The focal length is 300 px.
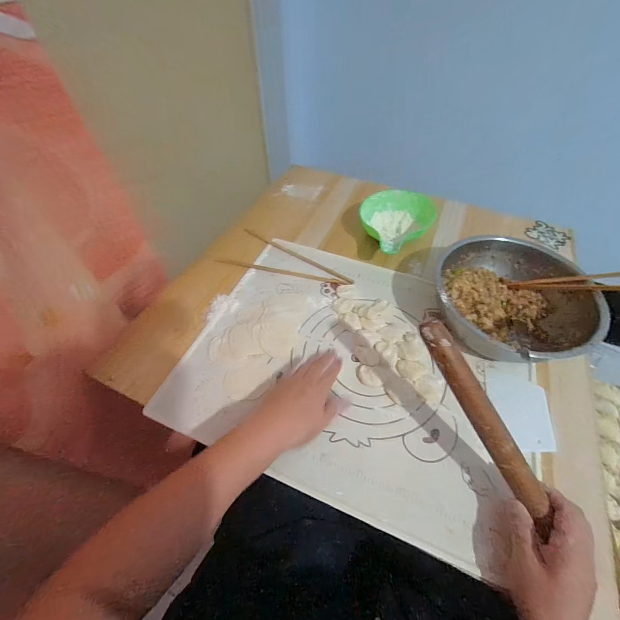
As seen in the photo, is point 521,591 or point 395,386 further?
point 395,386

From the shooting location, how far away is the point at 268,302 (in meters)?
0.525

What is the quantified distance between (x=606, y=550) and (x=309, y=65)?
1326mm

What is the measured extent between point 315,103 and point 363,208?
691 millimetres

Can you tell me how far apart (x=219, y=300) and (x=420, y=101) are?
0.993 metres

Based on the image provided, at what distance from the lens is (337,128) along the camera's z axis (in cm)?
113.9

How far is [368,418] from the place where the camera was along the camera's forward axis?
0.406 m

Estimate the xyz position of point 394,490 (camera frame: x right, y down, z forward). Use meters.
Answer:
(0.101, 0.217, 0.360)

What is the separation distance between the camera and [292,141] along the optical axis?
44.29 inches

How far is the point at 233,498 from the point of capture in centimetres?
30.5

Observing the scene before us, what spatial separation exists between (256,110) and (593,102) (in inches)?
36.80

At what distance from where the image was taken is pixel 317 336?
0.487m

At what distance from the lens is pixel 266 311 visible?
51.2 cm

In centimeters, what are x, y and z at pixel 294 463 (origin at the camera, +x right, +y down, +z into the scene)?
(-1.9, 19.1, 37.3)

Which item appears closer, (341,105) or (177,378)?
(177,378)

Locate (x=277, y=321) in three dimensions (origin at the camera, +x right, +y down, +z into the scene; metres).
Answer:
(-0.055, 0.019, 0.500)

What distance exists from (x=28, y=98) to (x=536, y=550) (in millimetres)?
726

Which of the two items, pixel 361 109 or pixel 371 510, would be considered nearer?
pixel 371 510

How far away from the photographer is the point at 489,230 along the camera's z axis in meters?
0.663

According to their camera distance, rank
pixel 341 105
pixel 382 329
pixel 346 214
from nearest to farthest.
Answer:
pixel 382 329
pixel 346 214
pixel 341 105

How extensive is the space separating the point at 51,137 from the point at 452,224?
716 mm

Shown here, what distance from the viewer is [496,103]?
85.7cm

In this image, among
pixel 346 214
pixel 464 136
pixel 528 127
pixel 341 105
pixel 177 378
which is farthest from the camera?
pixel 341 105
